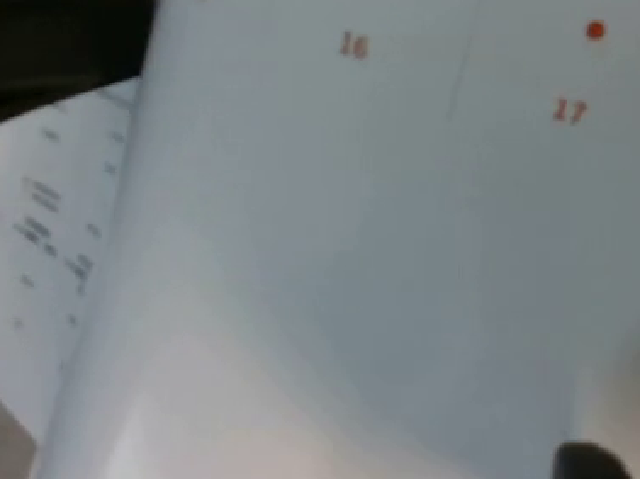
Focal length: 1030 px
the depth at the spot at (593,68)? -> About 13.3 cm.
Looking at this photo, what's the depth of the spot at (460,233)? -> The depth is 14.4 cm.
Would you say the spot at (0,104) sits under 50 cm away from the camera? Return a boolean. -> true
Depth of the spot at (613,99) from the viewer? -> About 13.2 cm.
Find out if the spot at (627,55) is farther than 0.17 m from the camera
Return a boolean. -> false
